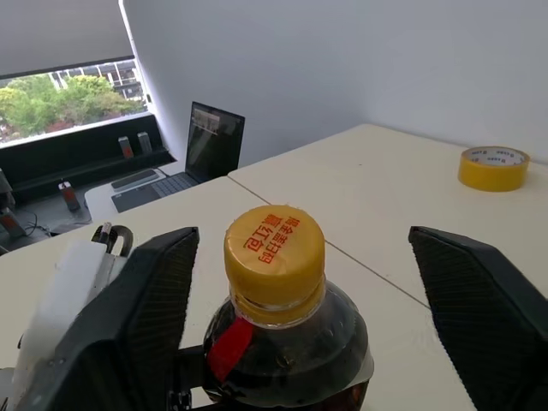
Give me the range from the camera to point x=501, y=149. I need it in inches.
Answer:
About 21.0 inches from the camera.
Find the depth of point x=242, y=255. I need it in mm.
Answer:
Its depth is about 84 millimeters.
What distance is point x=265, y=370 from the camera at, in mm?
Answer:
About 97 millimeters.
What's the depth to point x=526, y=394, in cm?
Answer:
That's 6.0 centimeters.
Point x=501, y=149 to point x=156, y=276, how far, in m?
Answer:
Around 0.616 meters, point to point.
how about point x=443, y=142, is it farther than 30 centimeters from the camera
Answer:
Yes.
